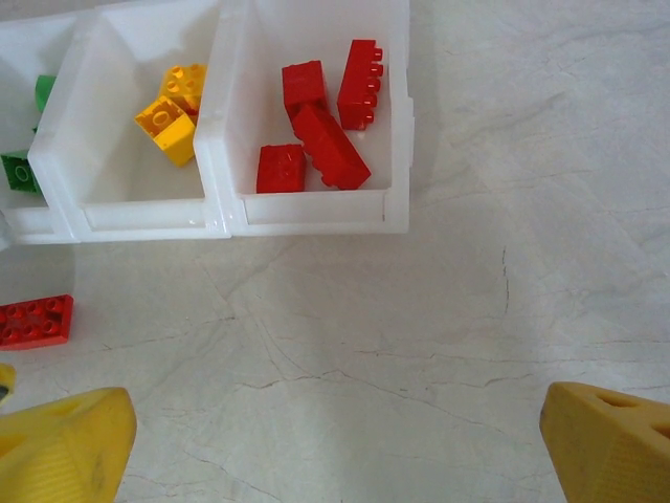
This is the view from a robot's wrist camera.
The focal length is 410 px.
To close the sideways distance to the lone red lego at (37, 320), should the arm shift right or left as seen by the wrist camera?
Left.

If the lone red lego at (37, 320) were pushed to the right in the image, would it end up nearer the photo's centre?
Yes.

